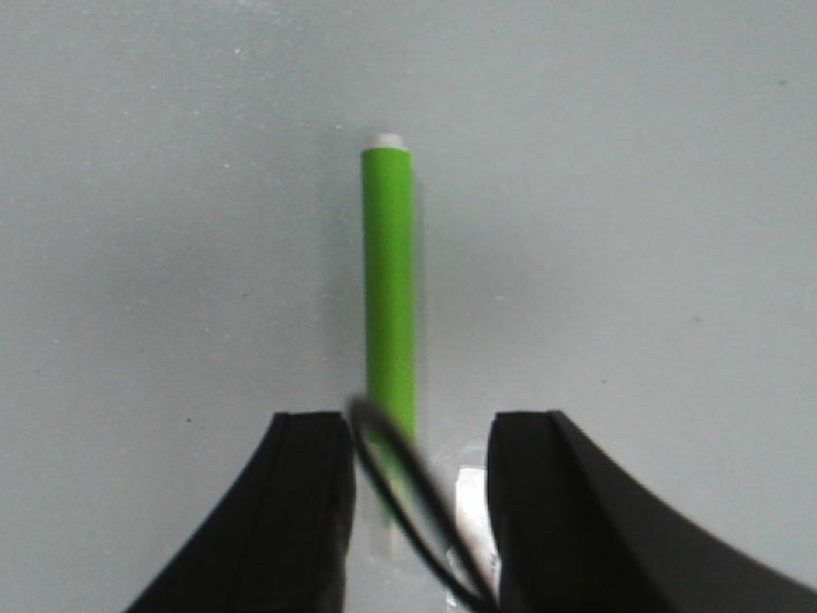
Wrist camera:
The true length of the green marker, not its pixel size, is 9 cm.
